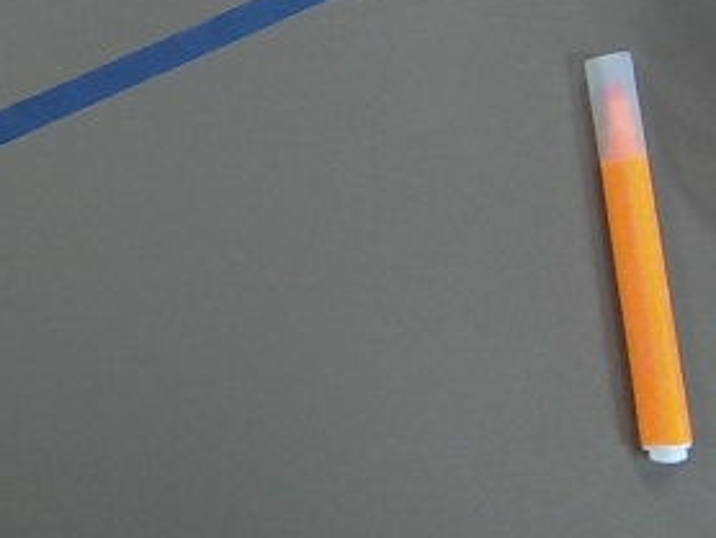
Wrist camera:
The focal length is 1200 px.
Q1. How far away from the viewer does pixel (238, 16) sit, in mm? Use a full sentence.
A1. In this image, the depth of pixel (238, 16) is roughly 382 millimetres.

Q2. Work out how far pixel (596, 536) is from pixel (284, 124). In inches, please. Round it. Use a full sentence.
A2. Going straight from pixel (596, 536) to pixel (284, 124) covers 7 inches.

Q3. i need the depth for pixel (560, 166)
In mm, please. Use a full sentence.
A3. The distance between the lens and pixel (560, 166) is 417 millimetres.

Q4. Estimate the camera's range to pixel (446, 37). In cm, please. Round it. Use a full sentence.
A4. From the viewpoint of this photo, pixel (446, 37) is 41 centimetres away.

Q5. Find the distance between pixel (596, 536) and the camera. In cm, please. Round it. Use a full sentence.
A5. Seen from the camera, pixel (596, 536) lies at a depth of 41 centimetres.

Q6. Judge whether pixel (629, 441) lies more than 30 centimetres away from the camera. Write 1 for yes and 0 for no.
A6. 1

